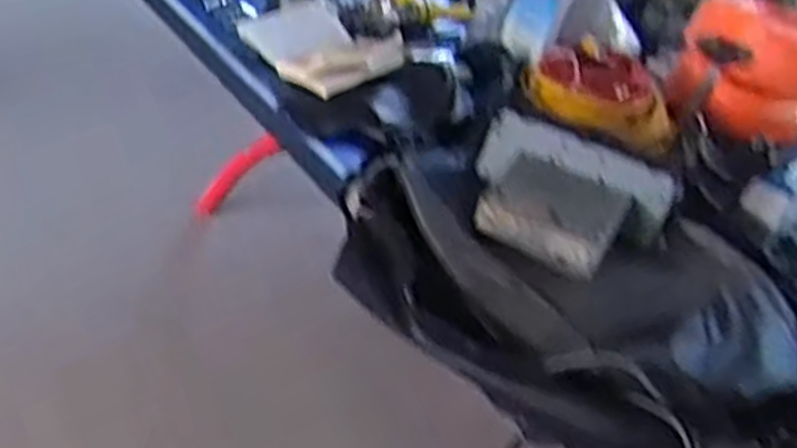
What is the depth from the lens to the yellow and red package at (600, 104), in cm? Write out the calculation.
Edge pixels: (525, 72), (677, 130)
Actual size across the view ≈ 31.1 cm
Size in the image = √((677 - 525)² + (130 - 72)²) = 163 px
Focal length ≈ 860 px
Depth = focal length · actual size / size in the image = 860 · 31.1 / 163 = 164.1 cm
